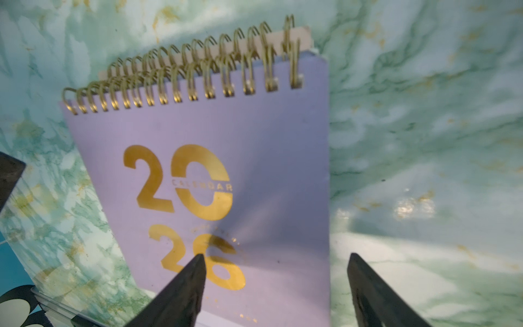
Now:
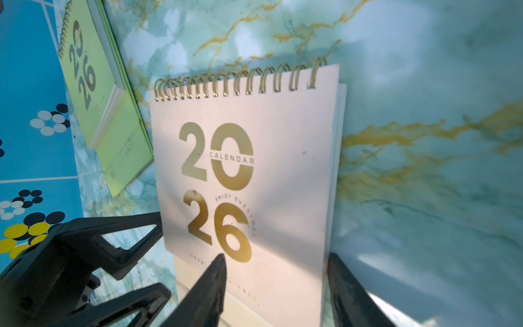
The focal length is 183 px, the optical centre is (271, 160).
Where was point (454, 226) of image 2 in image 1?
out of view
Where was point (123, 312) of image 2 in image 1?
moved
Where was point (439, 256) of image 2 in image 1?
out of view
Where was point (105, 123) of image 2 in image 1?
out of view
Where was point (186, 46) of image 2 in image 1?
out of view
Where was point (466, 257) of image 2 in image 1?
out of view
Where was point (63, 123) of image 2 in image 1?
out of view
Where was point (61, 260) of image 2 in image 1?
out of view
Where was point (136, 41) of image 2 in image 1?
out of view
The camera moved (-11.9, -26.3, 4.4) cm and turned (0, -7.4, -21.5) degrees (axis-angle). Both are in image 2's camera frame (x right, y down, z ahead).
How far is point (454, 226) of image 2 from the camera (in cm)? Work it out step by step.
In image 1: out of view, so can't triangulate
Estimated depth: about 7.0 cm
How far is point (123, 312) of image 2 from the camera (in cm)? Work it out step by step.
In image 1: it moved, so can't triangulate
Estimated depth: about 10.7 cm
